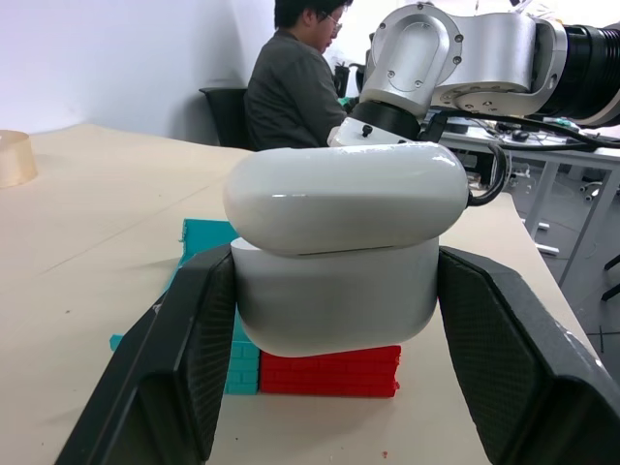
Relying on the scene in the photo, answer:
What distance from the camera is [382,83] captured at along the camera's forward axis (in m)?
0.240

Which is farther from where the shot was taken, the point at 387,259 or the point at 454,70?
the point at 454,70

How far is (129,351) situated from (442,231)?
64mm

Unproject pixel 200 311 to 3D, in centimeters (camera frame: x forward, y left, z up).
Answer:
(6.8, 1.9, -1.4)

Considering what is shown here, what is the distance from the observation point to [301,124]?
1.005 metres

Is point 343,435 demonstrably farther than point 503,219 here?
No

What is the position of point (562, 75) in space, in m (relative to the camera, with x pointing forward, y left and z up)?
(0.234, -0.160, 0.100)

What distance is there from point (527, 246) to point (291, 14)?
890 mm

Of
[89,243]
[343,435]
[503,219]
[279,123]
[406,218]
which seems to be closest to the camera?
[406,218]

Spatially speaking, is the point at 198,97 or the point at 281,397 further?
the point at 198,97

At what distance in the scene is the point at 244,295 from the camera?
9.0 centimetres

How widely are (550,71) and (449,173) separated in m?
0.215

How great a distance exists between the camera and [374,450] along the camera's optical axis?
18.1 centimetres

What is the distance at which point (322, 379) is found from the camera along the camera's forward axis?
0.660ft

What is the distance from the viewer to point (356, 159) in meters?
0.078

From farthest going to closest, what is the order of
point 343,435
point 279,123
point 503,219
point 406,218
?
point 279,123 → point 503,219 → point 343,435 → point 406,218

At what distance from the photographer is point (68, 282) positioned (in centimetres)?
28.6

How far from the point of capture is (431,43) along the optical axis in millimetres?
230

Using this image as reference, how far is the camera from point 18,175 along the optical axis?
462 mm

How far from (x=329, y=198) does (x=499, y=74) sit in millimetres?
214

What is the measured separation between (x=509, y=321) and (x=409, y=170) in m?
0.034

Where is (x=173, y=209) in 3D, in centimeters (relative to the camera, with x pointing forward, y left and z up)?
(43.1, 14.9, 2.8)

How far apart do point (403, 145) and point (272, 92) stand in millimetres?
984
